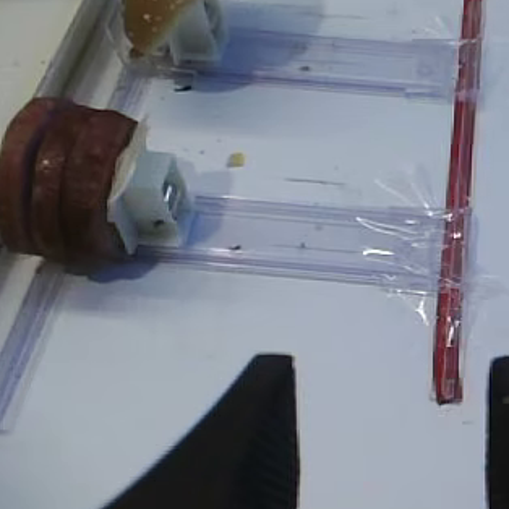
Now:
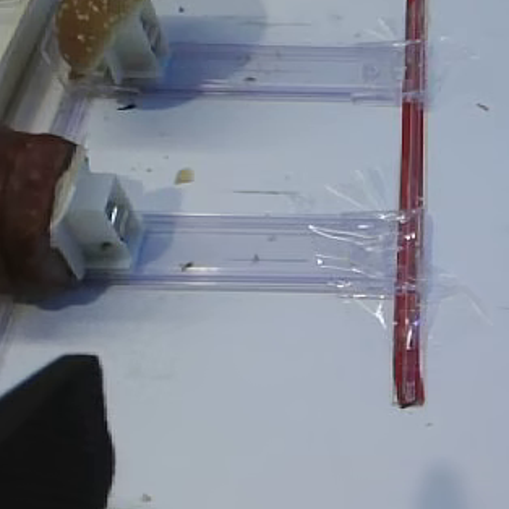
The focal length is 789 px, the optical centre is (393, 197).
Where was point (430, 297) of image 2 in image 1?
[472, 297]
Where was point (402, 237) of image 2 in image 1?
[449, 235]
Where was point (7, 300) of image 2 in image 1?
[58, 270]
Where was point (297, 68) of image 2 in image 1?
[352, 61]
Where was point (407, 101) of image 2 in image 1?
[460, 100]
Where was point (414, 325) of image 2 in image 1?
[455, 323]
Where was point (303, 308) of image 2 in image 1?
[347, 299]
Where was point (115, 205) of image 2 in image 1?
[171, 184]
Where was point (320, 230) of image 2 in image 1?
[366, 223]
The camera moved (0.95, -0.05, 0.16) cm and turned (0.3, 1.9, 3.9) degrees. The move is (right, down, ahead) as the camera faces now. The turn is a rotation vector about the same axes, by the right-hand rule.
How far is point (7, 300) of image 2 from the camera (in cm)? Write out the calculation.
Match in image 1: (58, 270)
Lens distortion: small
With the camera's turn undone = (58, 270) rotated by (-0.3, -1.9, -3.9) degrees = (32, 299)
Parallax in x = 32 - 7 = 25 px
Pixels from centre = 32 - 393 = -361 px
Depth = (focal length * move right - pixels from centre * move ahead) / parallax = (789 * 0.95 - (-361) * 0.16) / 25 = (749.55 - (-57.76)) / 25 = 807.31 / 25 = 32.3 cm
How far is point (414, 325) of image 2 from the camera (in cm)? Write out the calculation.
Match in image 1: (455, 323)
Lens distortion: small
With the camera's turn undone = (455, 323) rotated by (-0.3, -1.9, -3.9) degrees = (437, 323)
Parallax in x = 437 - 414 = 23 px
Pixels from centre = 437 - 393 = 44 px
Depth = (focal length * move right - pixels from centre * move ahead) / parallax = (789 * 0.95 - 44 * 0.16) / 23 = (749.55 - 7.04) / 23 = 742.51 / 23 = 32.3 cm
